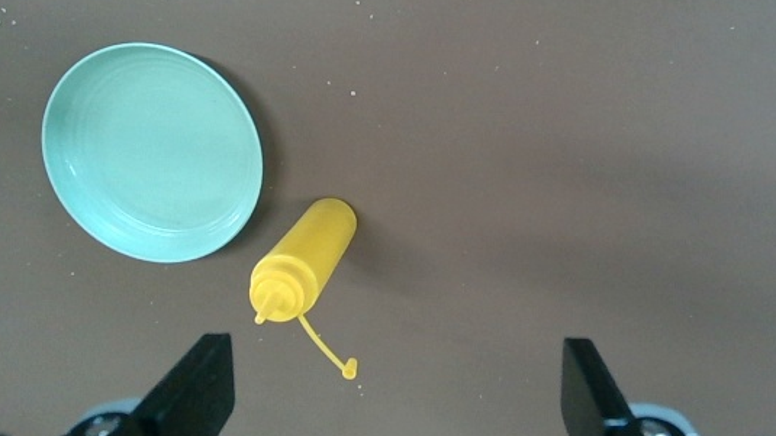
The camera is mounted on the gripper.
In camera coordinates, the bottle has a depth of 37.5 cm.
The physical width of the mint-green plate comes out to 19.6 cm.
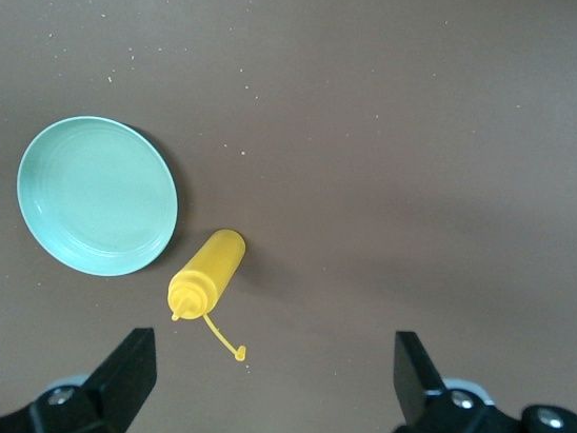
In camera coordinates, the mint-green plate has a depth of 50.5 cm.
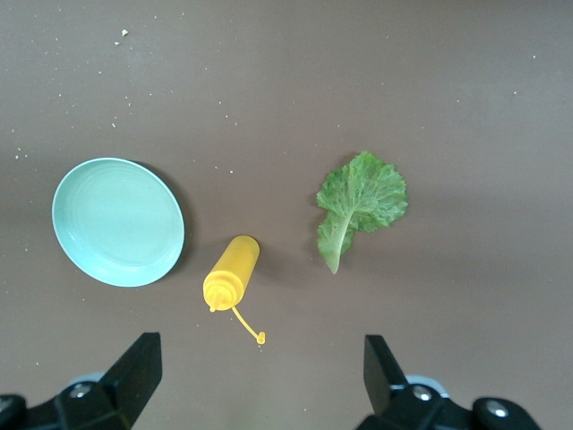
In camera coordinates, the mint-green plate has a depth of 52.2 cm.
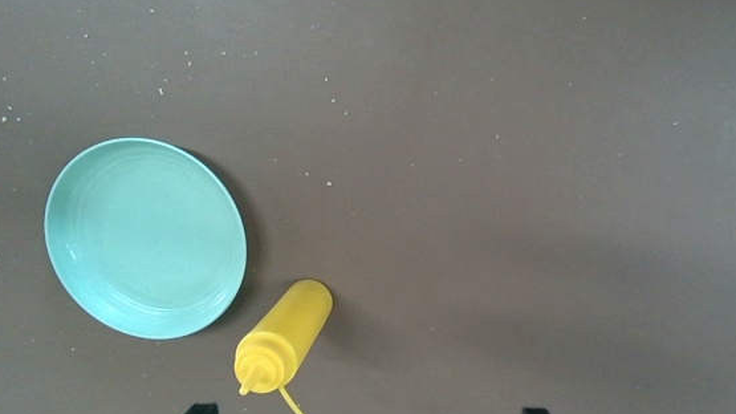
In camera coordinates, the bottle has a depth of 37.5 cm.
